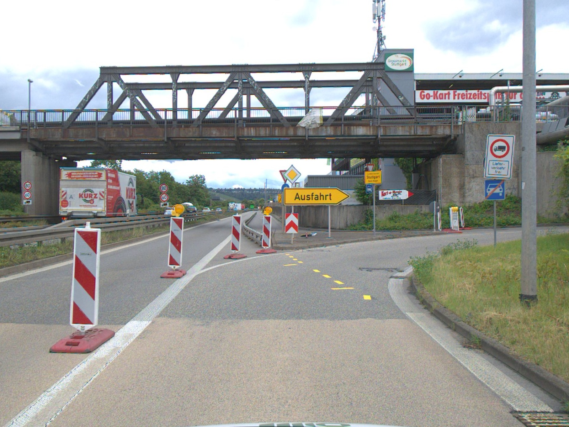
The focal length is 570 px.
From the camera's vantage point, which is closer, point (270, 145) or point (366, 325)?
point (366, 325)

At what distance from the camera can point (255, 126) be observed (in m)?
46.4

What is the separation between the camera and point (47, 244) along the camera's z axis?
18043 mm

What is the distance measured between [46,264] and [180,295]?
627 centimetres

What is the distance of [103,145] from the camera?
4202 cm

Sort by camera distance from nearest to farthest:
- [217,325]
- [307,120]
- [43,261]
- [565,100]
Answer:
[217,325], [43,261], [307,120], [565,100]

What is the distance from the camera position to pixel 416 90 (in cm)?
7639

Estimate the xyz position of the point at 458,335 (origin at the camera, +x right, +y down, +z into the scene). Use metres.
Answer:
(2.16, 1.44, 7.19)

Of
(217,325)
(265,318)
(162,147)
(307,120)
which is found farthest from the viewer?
(162,147)

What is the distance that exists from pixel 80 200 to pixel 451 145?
2628 centimetres

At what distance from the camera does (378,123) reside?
39.9 meters

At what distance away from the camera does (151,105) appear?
161ft

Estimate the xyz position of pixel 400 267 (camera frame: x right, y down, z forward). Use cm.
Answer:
(320, 141, 1594)

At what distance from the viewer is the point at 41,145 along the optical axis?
4280 centimetres

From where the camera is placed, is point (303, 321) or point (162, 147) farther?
point (162, 147)

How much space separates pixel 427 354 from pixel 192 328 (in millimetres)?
2990

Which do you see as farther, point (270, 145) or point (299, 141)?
point (270, 145)

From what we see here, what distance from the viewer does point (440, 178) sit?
3987 centimetres

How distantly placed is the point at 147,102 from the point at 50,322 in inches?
1707

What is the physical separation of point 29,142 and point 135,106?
312 inches

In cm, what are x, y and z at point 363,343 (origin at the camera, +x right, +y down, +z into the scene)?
(92, 145, 672)

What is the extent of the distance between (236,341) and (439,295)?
4157 millimetres

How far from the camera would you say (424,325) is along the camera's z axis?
309 inches
